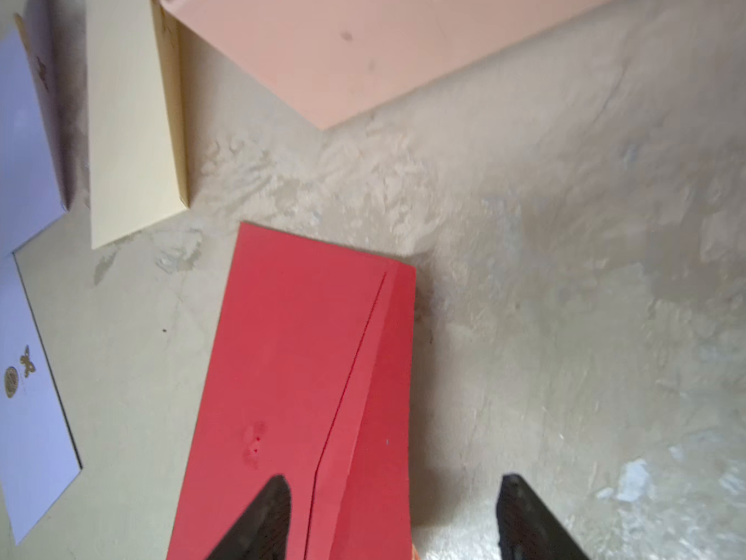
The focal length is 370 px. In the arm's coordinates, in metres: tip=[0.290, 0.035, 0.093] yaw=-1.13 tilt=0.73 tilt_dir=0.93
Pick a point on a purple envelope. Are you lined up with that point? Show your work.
Purple envelope: at (32, 445)
Going straight down, the gripper lands at: (461, 445)
Offset right in the picture ≈ -0.361 m
Offset up in the picture ≈ -0.033 m
Picture right, in the arm's axes = (cos(yaw), sin(yaw)) = (cos(-1.13), sin(-1.13)) = (0.427, -0.904)
Picture up, in the arm's axes = (-sin(yaw), cos(yaw)) = (0.904, 0.427)
Move = offset right * picture right + offset up * picture up = -0.361 * (0.427, -0.904) + (-0.033) * (0.904, 0.427) = (-0.184, 0.312) m
Target = tip + move = (0.290, 0.035) + (-0.184, 0.312) = (0.106, 0.347) m
Length of the move = sqrt((-0.184)^2 + 0.312^2) = 0.362 m
Lined up (within 0.02 m)? 0.362 >= 0.02, so no
